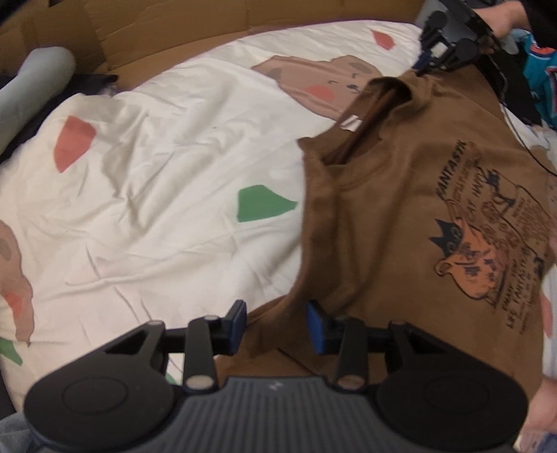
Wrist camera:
| the spot at 233,37 depth (from camera) | 0.365 m |
| the cartoon bedsheet near 156,194 depth estimate | 0.229 m |
| depth reading for the spot at 155,151 | 0.243 m |
| the spot at 384,73 z distance from camera | 0.311 m |
| the spot at 79,204 to the cartoon bedsheet near 156,194 dist | 0.086 m |
| 3D dist the spot at 155,151 to the spot at 233,37 | 0.313 m |
| farther target (the spot at 285,153, the spot at 408,262) | The spot at 285,153 |
| sensor-to-spot at 229,162 distance | 0.246 m |
